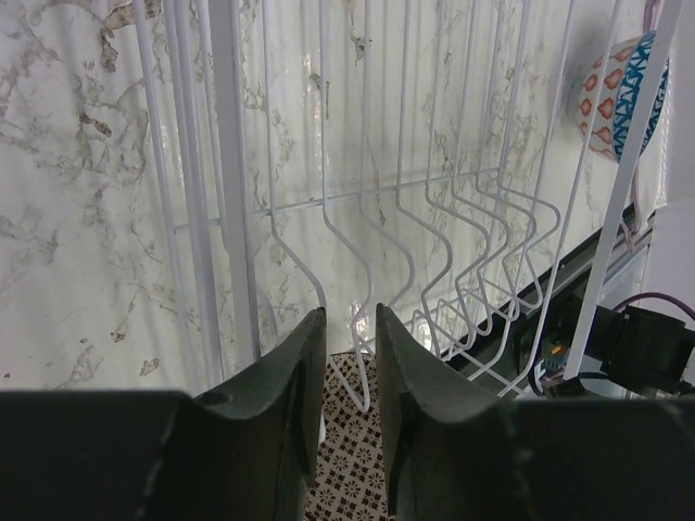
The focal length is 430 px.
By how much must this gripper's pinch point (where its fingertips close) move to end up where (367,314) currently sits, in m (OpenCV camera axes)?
(0.012, 0.020, 0.168)

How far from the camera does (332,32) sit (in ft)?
0.773

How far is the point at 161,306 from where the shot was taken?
8.59 inches

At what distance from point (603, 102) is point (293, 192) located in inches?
11.60

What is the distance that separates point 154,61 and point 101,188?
61mm

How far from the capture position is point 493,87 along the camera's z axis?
33.8cm

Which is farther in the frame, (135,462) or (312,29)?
(312,29)

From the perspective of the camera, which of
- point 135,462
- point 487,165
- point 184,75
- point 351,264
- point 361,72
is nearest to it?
point 135,462

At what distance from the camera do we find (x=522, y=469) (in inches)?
1.21

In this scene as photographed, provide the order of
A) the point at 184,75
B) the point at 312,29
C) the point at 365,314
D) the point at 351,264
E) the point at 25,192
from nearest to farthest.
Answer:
the point at 25,192, the point at 184,75, the point at 312,29, the point at 351,264, the point at 365,314

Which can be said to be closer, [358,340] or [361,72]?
[361,72]

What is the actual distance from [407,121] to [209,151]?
0.461 feet

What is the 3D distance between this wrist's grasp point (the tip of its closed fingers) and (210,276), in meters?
0.112

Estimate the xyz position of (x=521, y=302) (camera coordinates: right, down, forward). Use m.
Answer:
(0.178, 0.042, 0.450)

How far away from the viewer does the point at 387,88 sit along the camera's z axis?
27.1 cm

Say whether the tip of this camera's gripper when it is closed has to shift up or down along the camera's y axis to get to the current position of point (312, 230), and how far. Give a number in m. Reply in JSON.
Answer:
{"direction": "up", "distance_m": 0.038}

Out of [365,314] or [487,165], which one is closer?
[365,314]

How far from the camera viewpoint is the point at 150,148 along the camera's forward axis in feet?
0.637

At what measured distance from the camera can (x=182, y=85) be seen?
0.195m

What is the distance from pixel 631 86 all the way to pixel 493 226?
157mm

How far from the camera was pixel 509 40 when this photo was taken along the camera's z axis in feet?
1.099

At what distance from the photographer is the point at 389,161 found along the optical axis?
0.289 meters

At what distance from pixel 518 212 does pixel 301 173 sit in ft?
0.839

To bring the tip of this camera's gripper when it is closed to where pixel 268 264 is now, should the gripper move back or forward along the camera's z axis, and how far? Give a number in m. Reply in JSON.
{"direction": "forward", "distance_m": 0.103}

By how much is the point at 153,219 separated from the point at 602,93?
374mm

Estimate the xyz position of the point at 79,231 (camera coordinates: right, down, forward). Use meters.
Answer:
(-0.121, -0.013, 0.186)

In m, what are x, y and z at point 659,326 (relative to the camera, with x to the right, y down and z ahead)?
(0.315, 0.066, 0.433)
